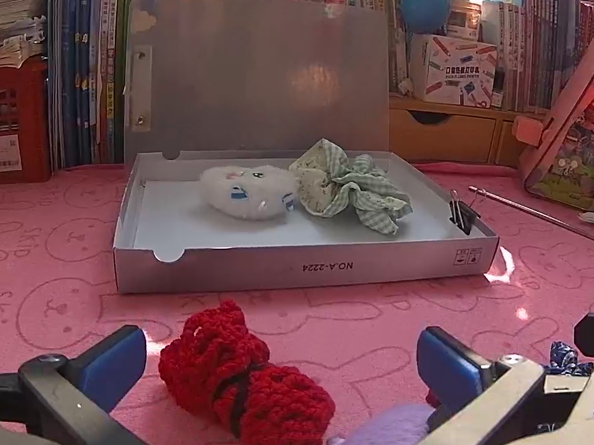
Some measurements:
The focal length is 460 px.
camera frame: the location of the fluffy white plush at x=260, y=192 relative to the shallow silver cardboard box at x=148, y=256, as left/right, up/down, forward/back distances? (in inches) 3 inches right / 2 inches up / 4 inches forward.
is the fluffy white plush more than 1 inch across Yep.
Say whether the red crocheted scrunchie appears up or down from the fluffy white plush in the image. Down.
